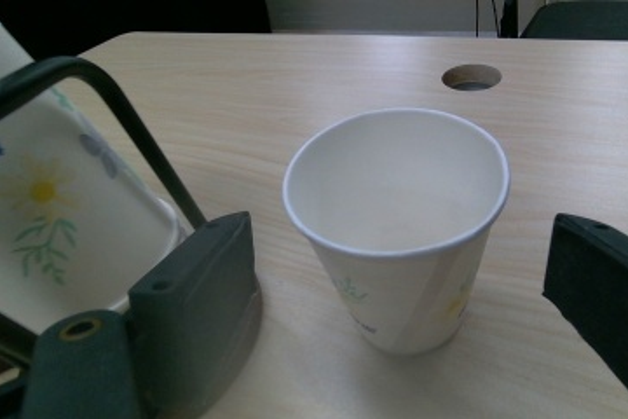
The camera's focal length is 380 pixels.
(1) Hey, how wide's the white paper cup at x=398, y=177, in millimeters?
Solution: Approximately 66 mm
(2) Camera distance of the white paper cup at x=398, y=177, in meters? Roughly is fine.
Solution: Approximately 0.16 m
